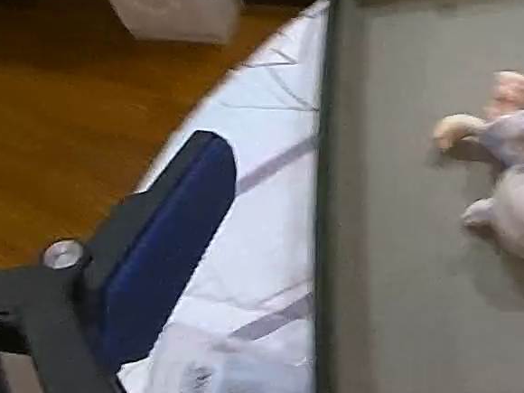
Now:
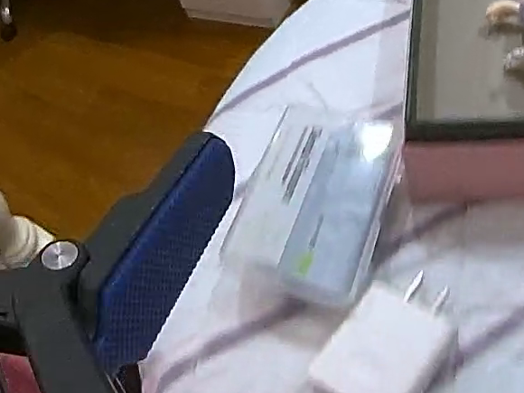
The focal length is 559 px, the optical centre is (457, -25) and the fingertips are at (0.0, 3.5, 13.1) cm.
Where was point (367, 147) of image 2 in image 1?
[276, 386]
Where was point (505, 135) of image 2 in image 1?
out of view
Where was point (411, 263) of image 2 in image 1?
out of view
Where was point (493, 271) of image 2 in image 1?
out of view
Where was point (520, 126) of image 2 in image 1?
out of view
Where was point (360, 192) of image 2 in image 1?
out of view
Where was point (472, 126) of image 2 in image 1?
out of view
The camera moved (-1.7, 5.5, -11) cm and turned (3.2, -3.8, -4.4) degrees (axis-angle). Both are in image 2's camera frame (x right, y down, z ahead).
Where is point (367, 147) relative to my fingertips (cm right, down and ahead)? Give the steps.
Match in image 1: (276, 386)
Lens distortion: too large to triangulate
Depth ~ 23.4 cm
Right of the camera ~ -4.0 cm
Down from the camera ~ 7.5 cm
Offset = (right, down, depth) - fingertips = (-4.0, 7.5, 23.4) - (0.0, 3.5, 13.1) = (-4.0, 4.0, 10.3) cm
Between the fingers? no
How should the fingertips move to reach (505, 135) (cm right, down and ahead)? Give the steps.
Match in image 1: out of view, so can't triangulate
Depth ~ 21.7 cm
Right of the camera ~ 1.9 cm
Down from the camera ~ 6.4 cm
Offset = (right, down, depth) - fingertips = (1.9, 6.4, 21.7) - (0.0, 3.5, 13.1) = (1.9, 2.9, 8.6) cm
Between the fingers? no
